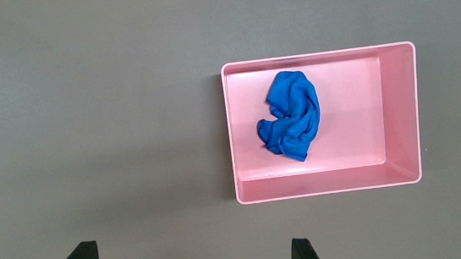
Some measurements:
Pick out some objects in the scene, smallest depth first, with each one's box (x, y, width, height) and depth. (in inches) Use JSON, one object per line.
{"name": "blue cloth", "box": [257, 71, 63, 91], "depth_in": 23.5}
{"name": "pink plastic tray", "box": [222, 42, 199, 162], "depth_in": 25.5}

